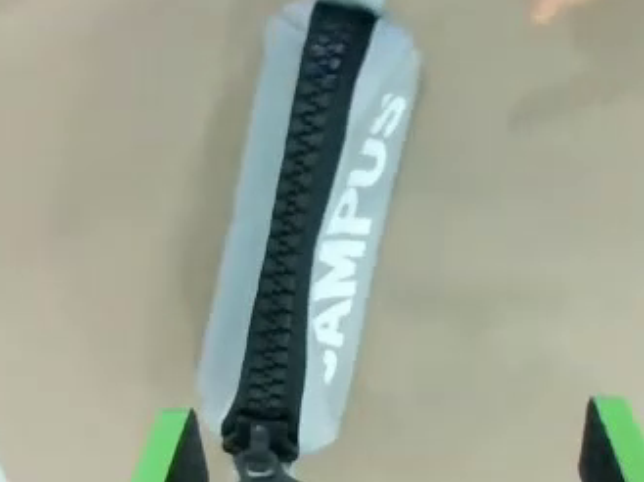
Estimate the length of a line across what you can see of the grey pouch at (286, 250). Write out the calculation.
Real size ≈ 7.7 cm
Edge pixels: (226, 239), (373, 268)
Apparent size = √((373 - 226)² + (268 - 239)²) = 150 px
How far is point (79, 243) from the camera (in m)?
0.362
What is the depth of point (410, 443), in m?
0.379
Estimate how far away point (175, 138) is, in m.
0.360
